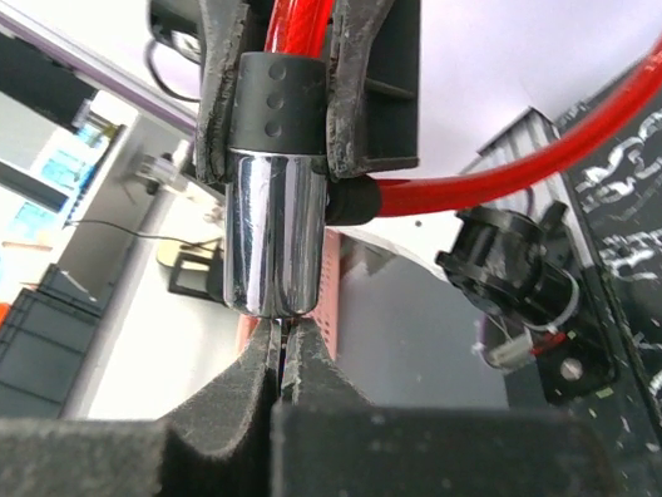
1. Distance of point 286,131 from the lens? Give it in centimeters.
About 12.2 centimeters.
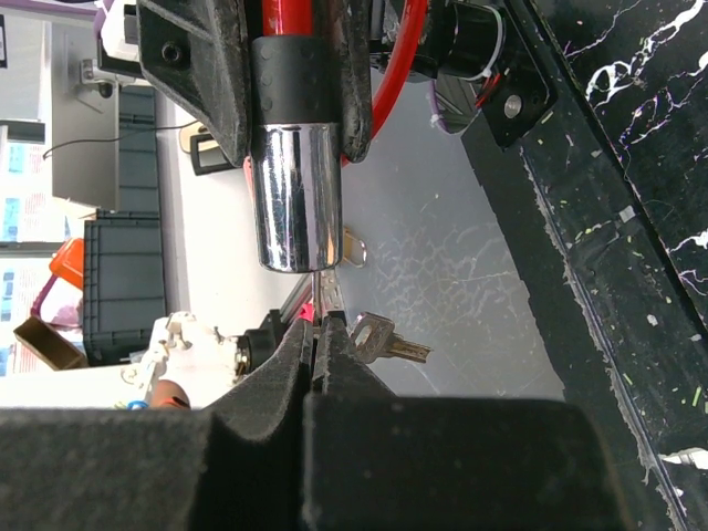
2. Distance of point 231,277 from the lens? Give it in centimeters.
About 236.4 centimeters.
